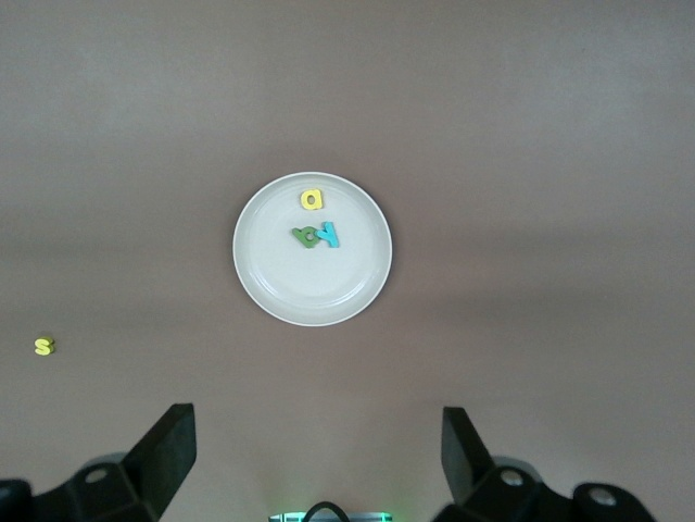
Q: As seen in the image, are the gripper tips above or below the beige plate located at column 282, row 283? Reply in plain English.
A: In the image, the gripper tips are below the beige plate located at column 282, row 283.
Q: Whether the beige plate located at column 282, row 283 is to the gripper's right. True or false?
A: False
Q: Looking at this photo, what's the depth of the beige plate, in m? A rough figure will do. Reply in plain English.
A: Measured from the camera, the beige plate is 0.56 meters away.
